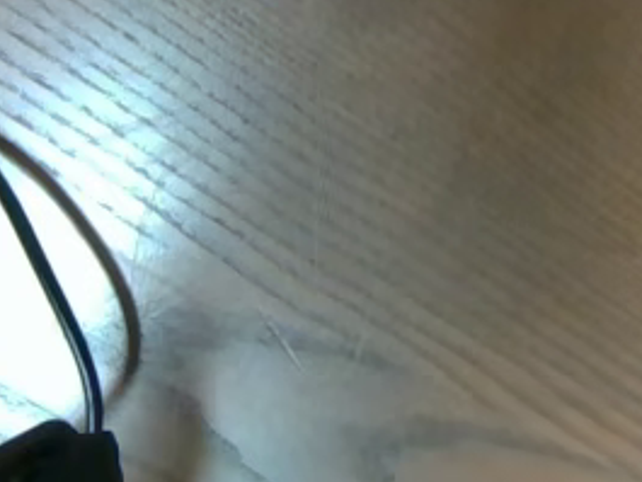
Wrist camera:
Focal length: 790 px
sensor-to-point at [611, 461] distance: 30.8 cm
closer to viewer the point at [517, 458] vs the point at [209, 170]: the point at [209, 170]
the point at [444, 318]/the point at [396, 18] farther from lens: the point at [444, 318]
